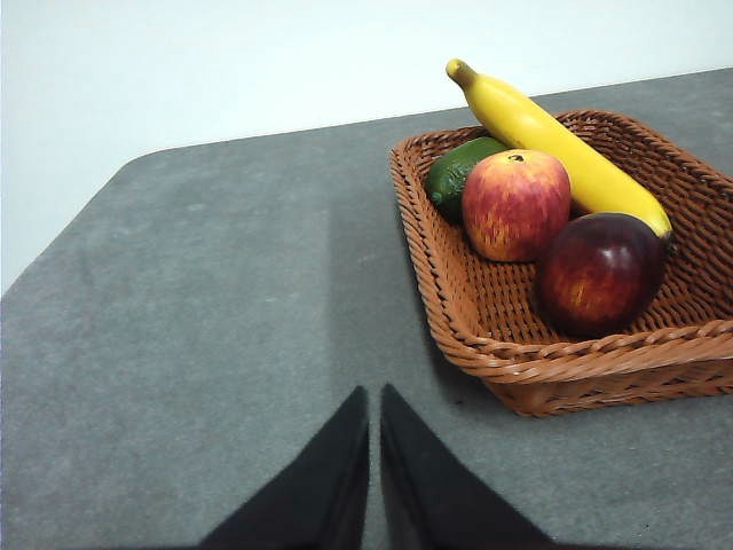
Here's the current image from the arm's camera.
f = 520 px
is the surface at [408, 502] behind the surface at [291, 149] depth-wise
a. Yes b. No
b
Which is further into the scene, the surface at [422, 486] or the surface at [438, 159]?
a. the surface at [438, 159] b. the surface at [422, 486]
a
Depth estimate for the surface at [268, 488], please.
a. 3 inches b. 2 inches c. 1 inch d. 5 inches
a
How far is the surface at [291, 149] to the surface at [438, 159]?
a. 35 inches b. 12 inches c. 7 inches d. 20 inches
b
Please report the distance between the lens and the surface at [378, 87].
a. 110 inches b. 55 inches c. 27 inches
c
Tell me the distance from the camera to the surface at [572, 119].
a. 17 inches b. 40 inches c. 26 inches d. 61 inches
a
